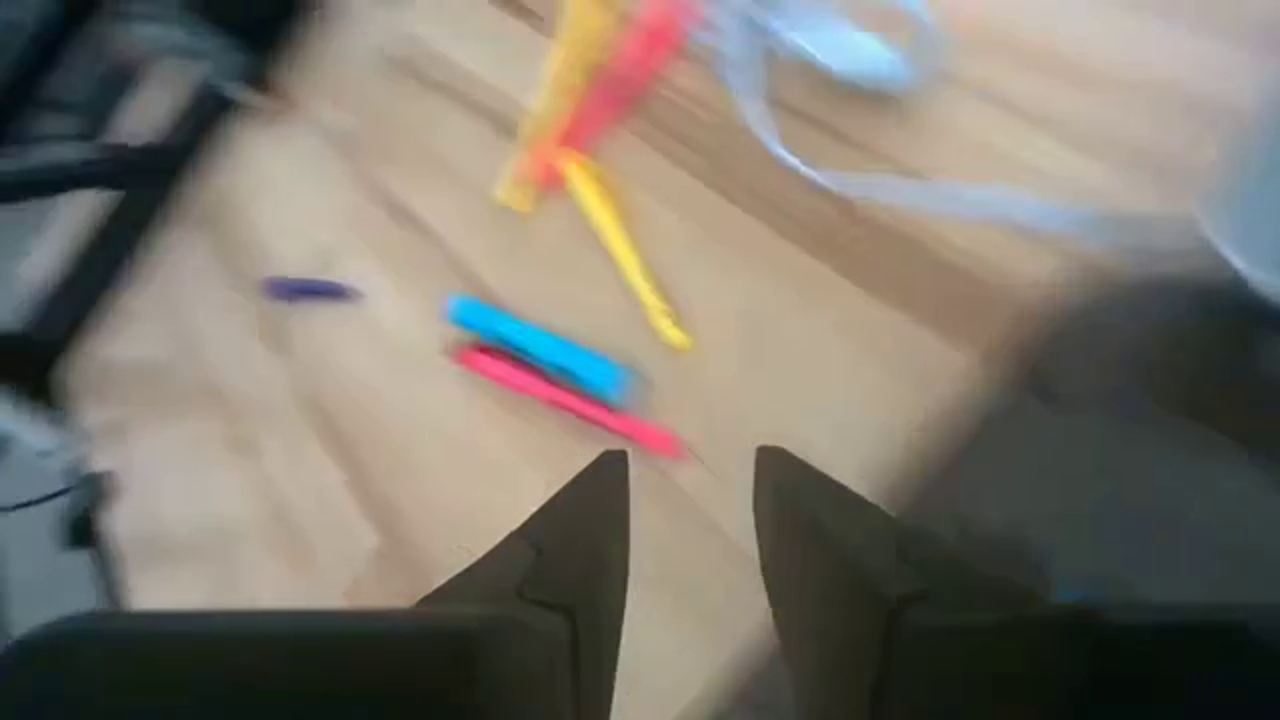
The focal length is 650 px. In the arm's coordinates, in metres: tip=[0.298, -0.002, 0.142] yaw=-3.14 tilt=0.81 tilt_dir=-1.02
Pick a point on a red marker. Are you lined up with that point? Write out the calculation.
Red marker: pixel (477, 359)
Going straight down, the gripper lands at: (866, 527)
Gap right in the image ≈ -0.181 m
Gap up in the image ≈ 0.088 m
Image right, in the arm's axes = (cos(yaw), sin(yaw)) = (cos(-3.14), sin(-3.14)) = (-1.000, -0.002)
Image up, in the arm's axes = (-sin(yaw), cos(yaw)) = (0.002, -1.000)
Move = gap right * image right + gap up * image up = -0.181 * (-1.000, -0.002) + 0.088 * (0.002, -1.000) = (0.181, -0.088) m
Goal = tip + move = (0.298, -0.002) + (0.181, -0.088) = (0.479, -0.090) m
Length of the move = sqrt(0.181^2 + (-0.088)^2) = 0.201 m
Lined up (within 0.02 m)? 0.201 >= 0.02, so no
